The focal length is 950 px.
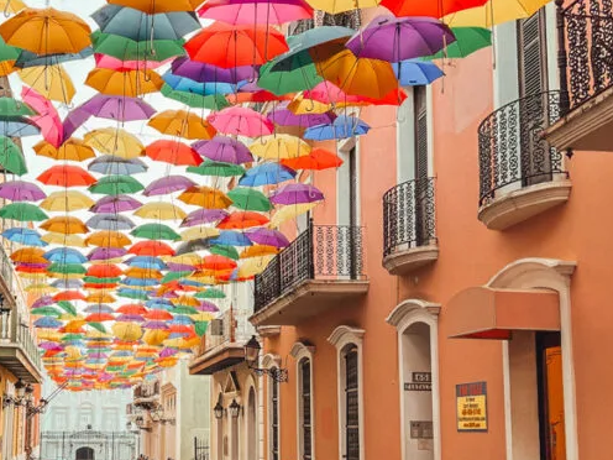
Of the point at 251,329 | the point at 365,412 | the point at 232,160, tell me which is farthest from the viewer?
the point at 251,329

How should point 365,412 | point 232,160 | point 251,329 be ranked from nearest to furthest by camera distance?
point 232,160, point 365,412, point 251,329

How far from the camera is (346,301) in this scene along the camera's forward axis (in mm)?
18889

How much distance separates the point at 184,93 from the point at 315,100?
1.80 m

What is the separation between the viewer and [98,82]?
11.5 meters

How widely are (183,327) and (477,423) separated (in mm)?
19774

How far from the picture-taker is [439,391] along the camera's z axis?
14.3m

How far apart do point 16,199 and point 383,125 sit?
22.2ft

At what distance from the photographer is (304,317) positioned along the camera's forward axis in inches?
843

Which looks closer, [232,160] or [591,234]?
[591,234]

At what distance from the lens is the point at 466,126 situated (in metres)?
13.9

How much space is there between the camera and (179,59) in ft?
37.5

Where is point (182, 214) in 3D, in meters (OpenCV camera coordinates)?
(-2.46, -0.31, 18.64)

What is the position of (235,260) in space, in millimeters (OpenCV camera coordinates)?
(-1583, 673, 21020)

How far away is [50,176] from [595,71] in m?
8.81

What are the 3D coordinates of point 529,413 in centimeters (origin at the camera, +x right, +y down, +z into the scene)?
(271, 227, 1195)

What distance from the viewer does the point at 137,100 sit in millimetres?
12481

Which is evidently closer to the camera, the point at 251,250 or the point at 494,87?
the point at 494,87

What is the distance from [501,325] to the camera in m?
10.8

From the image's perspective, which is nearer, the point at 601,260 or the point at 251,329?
the point at 601,260

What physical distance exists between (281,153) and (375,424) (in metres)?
5.37

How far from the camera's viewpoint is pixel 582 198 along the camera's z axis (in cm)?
1079

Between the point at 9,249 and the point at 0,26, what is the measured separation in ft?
67.9
